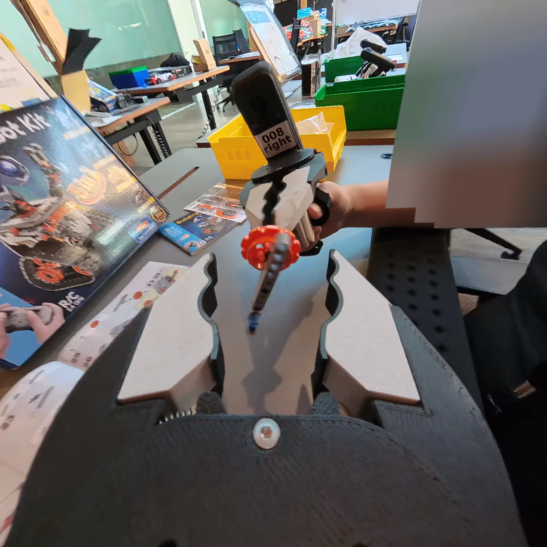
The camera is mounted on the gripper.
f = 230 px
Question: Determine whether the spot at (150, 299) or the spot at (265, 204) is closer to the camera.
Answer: The spot at (265, 204).

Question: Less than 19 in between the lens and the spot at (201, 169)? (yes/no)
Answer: No.

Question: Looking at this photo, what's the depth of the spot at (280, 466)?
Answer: 1.8 in.

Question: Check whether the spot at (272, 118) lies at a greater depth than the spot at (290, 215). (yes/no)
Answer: Yes.

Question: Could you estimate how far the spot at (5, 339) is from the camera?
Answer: 10.2 in.

